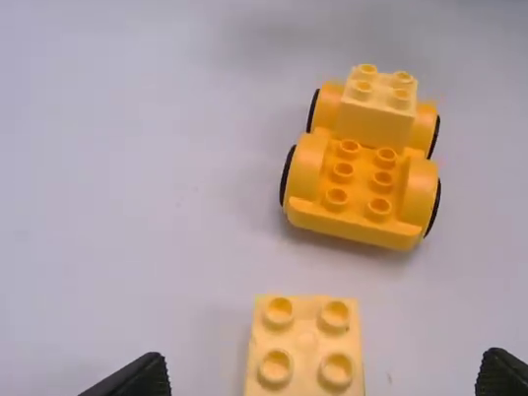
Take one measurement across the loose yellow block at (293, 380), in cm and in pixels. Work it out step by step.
Real span ≈ 3.2 cm
Endpoints: (244, 380), (363, 380)
Apparent span = 363 - 244 = 119 px
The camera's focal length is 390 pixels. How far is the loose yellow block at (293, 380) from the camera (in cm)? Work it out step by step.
Depth = focal length × real span / apparent span = 390 × 3.2 / 119 = 10.5 cm
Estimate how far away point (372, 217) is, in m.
0.143
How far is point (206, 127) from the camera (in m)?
0.201
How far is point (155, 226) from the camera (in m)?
0.155
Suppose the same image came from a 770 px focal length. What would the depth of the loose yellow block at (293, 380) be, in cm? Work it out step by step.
Depth = focal length × real span / apparent span = 770 × 3.2 / 119 = 20.7 cm
